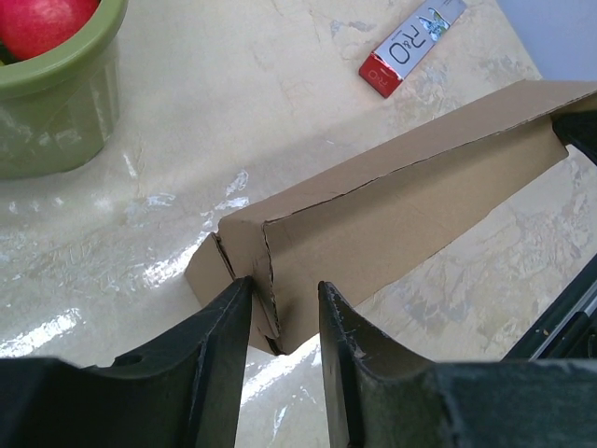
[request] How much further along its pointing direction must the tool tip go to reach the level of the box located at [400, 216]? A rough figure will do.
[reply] 5 cm.
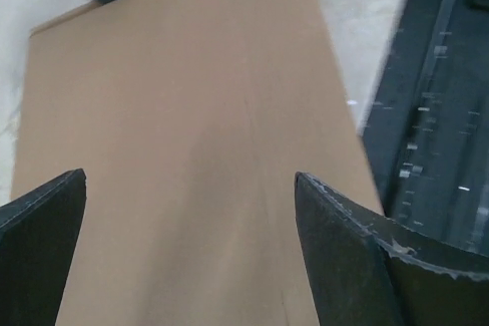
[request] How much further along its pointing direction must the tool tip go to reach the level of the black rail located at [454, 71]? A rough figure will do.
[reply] 16 cm.
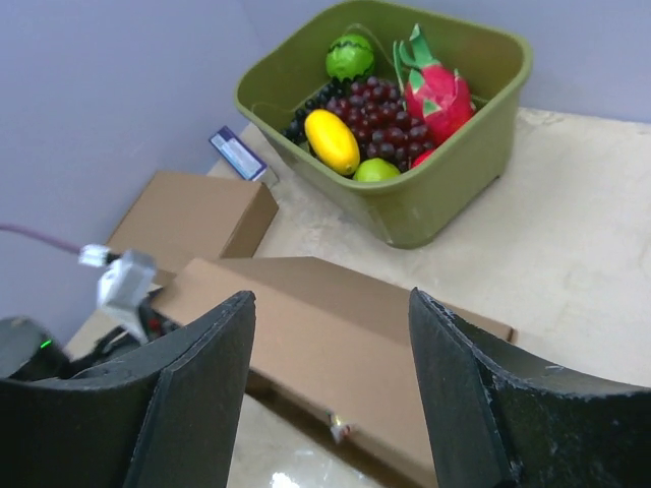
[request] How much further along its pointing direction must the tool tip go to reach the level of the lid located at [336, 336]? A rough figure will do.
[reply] 5 cm.
